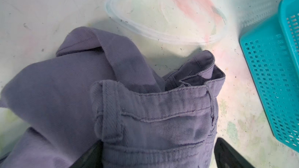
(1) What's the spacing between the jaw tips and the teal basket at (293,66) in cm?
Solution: 28.9 centimeters
